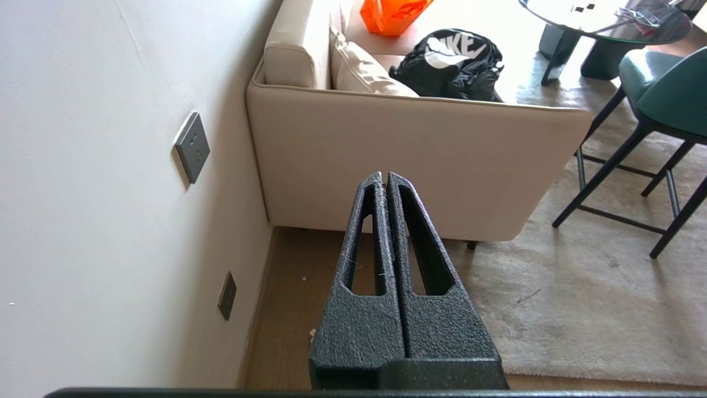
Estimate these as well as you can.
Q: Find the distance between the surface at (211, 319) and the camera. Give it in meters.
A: 0.739 meters
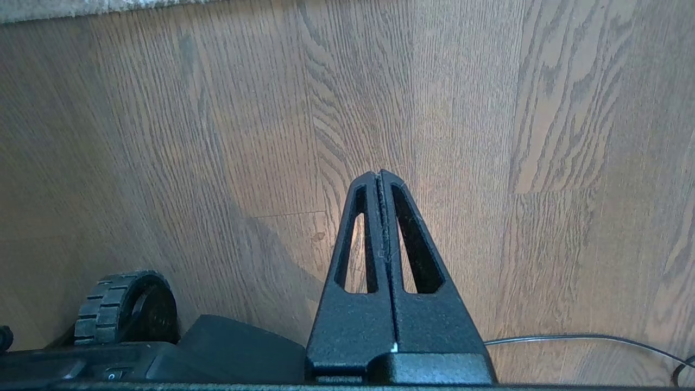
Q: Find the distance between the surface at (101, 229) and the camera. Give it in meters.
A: 0.508 meters
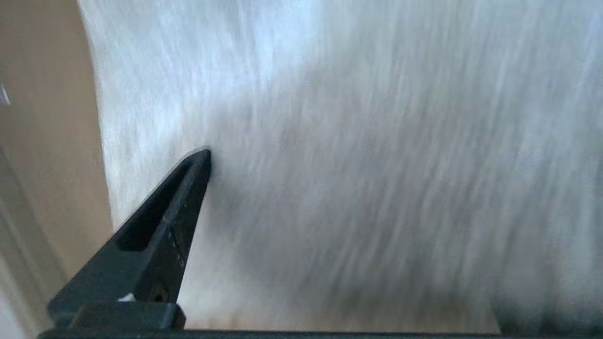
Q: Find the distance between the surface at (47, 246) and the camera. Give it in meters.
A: 0.454 meters
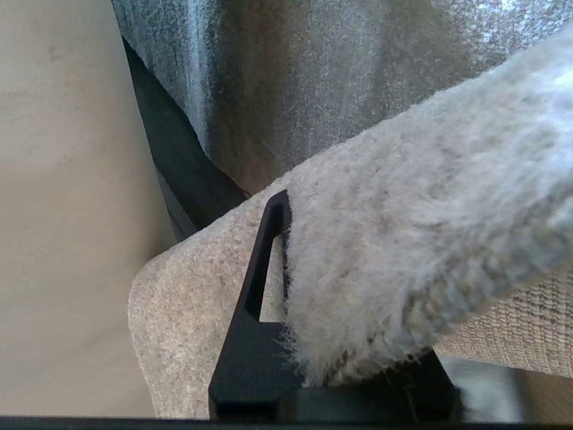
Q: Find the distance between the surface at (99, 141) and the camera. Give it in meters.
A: 0.178 meters
